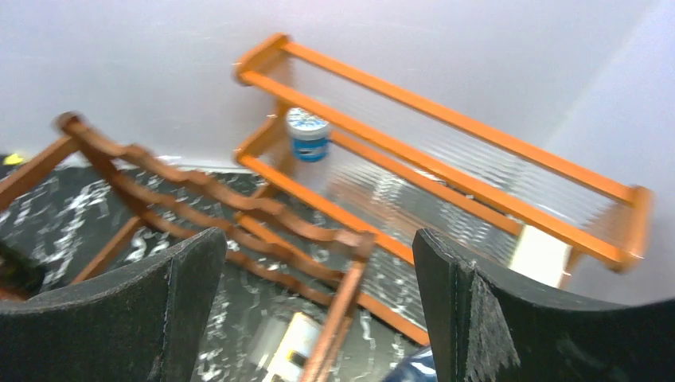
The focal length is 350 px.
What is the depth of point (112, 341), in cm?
7.4
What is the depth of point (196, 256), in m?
0.119
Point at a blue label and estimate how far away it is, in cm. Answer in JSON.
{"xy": [310, 150], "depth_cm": 54.2}
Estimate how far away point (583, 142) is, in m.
0.571
